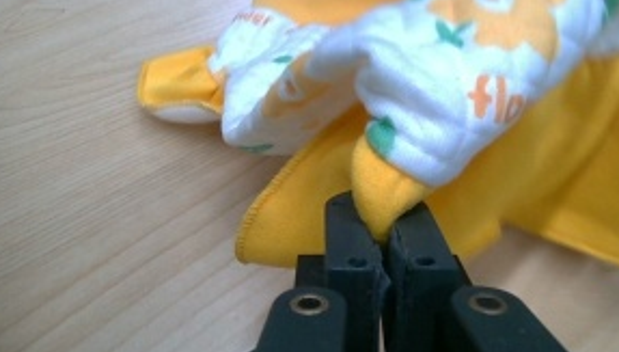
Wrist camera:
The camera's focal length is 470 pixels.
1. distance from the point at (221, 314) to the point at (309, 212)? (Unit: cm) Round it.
6cm
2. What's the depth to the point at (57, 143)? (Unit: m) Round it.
0.21m
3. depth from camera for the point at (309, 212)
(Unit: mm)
132mm
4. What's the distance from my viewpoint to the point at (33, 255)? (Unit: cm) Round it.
18cm
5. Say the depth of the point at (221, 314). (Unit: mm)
167mm
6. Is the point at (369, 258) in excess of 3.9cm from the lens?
yes
